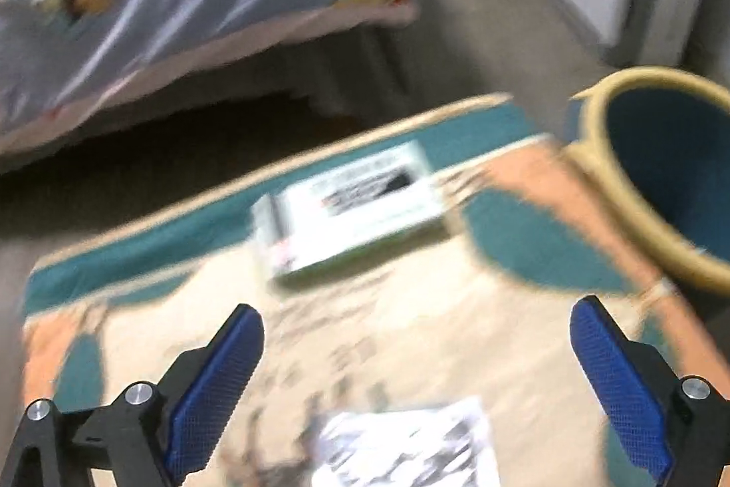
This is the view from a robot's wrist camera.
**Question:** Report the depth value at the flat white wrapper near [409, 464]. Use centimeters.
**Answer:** 18.7

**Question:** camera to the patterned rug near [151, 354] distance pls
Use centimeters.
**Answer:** 23.2

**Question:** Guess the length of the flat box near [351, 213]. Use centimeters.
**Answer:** 13.6

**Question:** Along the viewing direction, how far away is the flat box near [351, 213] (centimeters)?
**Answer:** 28.0

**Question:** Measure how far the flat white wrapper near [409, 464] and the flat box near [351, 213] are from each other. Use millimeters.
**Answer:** 167

